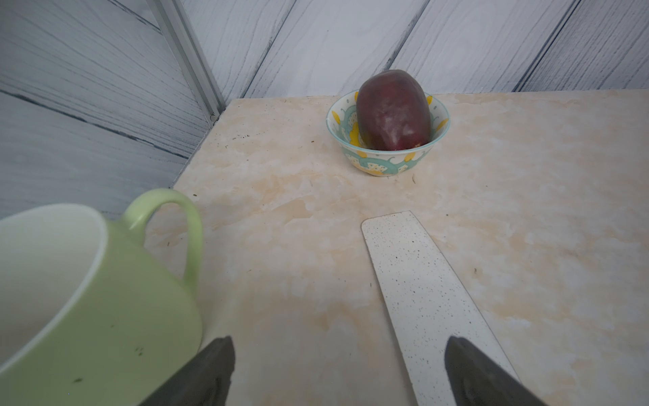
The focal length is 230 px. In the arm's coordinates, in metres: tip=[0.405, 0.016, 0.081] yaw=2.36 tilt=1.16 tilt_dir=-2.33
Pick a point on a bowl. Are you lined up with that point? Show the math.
Bowl: pixel (377, 162)
Going straight down, the gripper lands at: (335, 365)
Error right in the image ≈ 0.043 m
Error up in the image ≈ 0.147 m
Image right, in the arm's axes = (cos(yaw), sin(yaw)) = (cos(2.36), sin(2.36)) = (-0.710, 0.704)
Image up, in the arm's axes = (-sin(yaw), cos(yaw)) = (-0.704, -0.710)
Move = error right × image right + error up × image up = 0.043 × (-0.710, 0.704) + 0.147 × (-0.704, -0.710) = (-0.134, -0.074) m
Target = tip + move = (0.405, 0.016) + (-0.134, -0.074) = (0.271, -0.058) m
Length of the move = √((-0.134)² + (-0.074)²) = 0.153 m
Lined up (within 0.02 m)? 0.153 ≥ 0.02, so no
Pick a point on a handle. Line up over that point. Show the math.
Handle: pixel (152, 199)
Going straight down, the gripper lands at: (335, 365)
Error right in the image ≈ -0.090 m
Error up in the image ≈ 0.055 m
Image right, in the arm's axes = (cos(yaw), sin(yaw)) = (cos(2.36), sin(2.36)) = (-0.710, 0.704)
Image up, in the arm's axes = (-sin(yaw), cos(yaw)) = (-0.704, -0.710)
Move = error right × image right + error up × image up = -0.090 × (-0.710, 0.704) + 0.055 × (-0.704, -0.710) = (0.025, -0.102) m
Target = tip + move = (0.405, 0.016) + (0.025, -0.102) = (0.430, -0.086) m
Length of the move = √(0.025² + (-0.102)²) = 0.105 m
Lined up already (within 0.02 m)? 0.105 ≥ 0.02, so no
